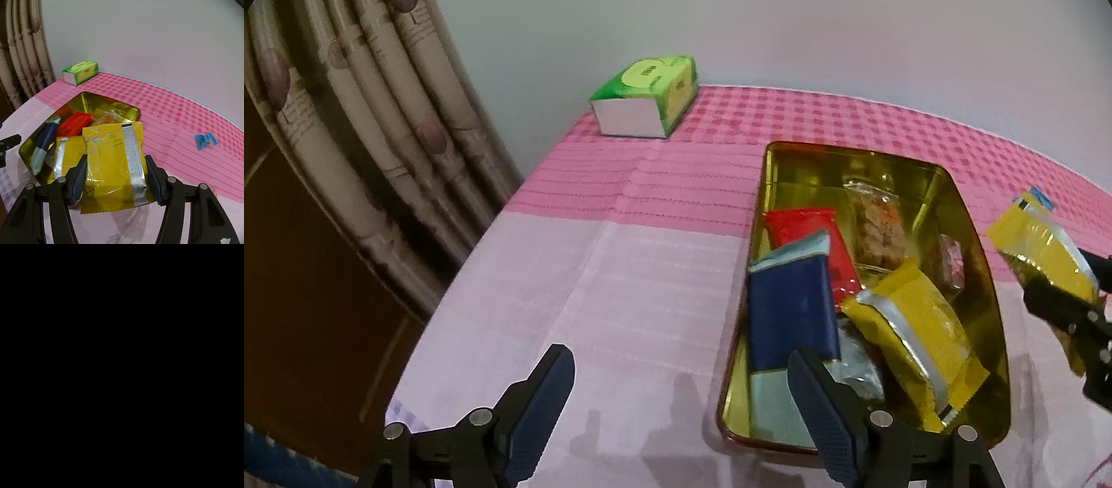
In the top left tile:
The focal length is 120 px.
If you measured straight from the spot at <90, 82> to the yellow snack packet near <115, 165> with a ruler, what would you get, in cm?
I get 42.0 centimeters.
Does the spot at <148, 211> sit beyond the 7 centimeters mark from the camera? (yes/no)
Yes.
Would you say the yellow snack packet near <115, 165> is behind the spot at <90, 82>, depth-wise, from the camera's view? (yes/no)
No.
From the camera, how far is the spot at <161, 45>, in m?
The spot at <161, 45> sits about 0.320 meters away.
